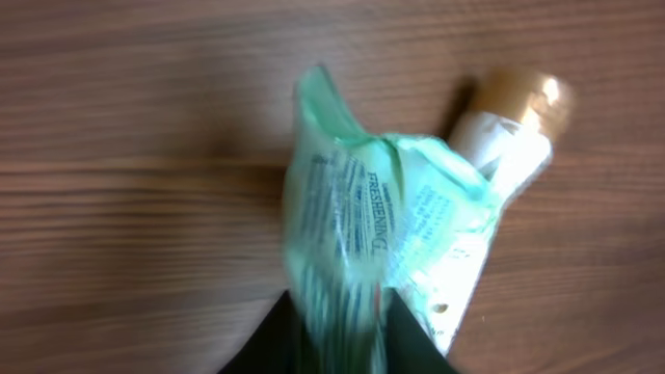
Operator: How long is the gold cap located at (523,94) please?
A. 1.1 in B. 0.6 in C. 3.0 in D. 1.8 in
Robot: D. 1.8 in
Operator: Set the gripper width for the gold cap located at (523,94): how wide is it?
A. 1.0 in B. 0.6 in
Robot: A. 1.0 in
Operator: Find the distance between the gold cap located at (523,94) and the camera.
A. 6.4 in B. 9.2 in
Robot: A. 6.4 in
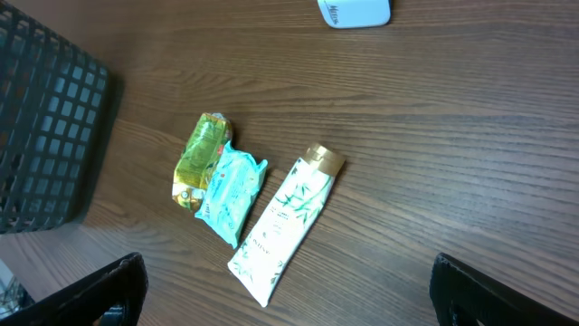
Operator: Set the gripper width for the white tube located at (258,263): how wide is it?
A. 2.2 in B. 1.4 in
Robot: A. 2.2 in
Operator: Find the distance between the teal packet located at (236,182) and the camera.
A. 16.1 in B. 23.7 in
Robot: A. 16.1 in
